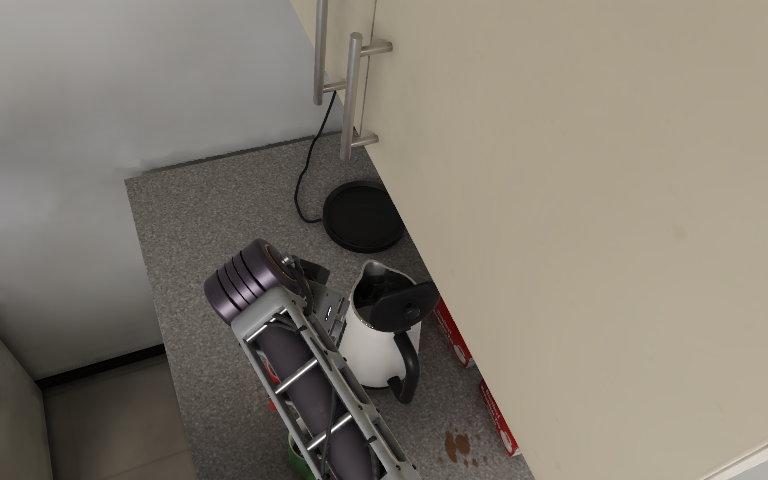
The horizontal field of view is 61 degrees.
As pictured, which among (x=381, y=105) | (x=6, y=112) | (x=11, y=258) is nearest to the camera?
(x=381, y=105)

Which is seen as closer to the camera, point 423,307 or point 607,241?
point 607,241

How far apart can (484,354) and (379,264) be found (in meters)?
0.51

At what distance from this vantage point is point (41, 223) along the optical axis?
148.0 centimetres

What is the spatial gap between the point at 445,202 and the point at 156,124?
959mm

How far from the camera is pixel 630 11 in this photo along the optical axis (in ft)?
1.11

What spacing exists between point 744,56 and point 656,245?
11.5 cm

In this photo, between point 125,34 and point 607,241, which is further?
point 125,34

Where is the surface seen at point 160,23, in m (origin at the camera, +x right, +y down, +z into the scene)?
(-0.408, -0.395, 1.198)

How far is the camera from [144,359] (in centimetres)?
212.3

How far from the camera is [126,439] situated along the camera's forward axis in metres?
1.98

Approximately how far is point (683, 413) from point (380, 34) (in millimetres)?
450

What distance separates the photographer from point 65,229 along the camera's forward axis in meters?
1.52

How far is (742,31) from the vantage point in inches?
11.05

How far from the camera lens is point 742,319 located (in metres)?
0.32

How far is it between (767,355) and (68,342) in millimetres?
1939

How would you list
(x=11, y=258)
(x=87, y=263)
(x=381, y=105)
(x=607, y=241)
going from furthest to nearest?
(x=87, y=263) → (x=11, y=258) → (x=381, y=105) → (x=607, y=241)

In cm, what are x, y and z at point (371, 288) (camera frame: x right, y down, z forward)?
(-2.2, 8.7, 117.5)

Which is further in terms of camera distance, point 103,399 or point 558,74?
point 103,399

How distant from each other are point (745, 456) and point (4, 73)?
124.8 centimetres

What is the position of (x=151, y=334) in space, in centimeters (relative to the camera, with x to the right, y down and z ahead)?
(-72.0, 29.3, 203.4)

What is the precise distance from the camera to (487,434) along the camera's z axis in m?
1.17

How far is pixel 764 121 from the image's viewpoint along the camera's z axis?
11.09 inches
